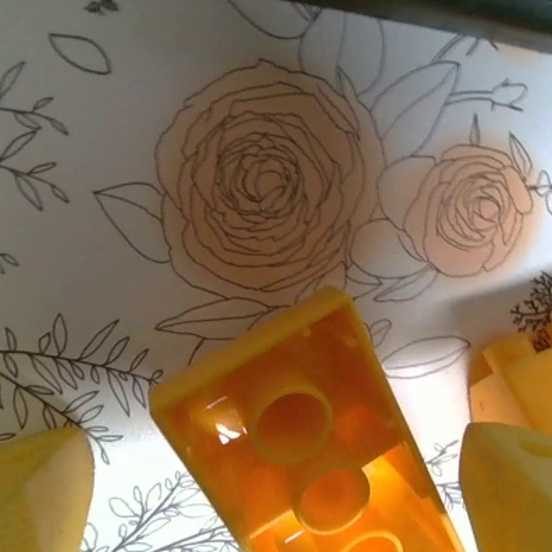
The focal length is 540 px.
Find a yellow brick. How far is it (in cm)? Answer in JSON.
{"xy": [303, 452], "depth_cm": 8.1}
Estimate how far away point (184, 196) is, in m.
0.089
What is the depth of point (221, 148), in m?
0.089
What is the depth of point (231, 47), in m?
0.086
